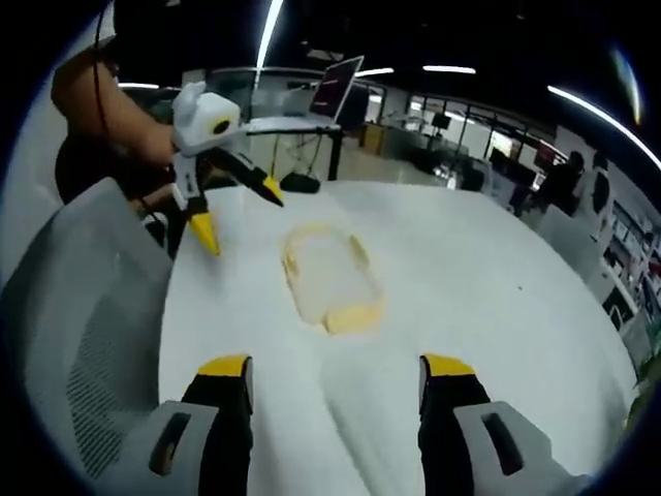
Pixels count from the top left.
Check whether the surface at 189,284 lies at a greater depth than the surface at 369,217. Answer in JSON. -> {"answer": false}
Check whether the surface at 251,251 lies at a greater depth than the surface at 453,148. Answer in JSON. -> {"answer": false}
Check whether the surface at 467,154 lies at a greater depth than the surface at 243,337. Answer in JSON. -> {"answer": true}
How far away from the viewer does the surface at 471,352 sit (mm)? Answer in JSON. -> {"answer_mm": 215}
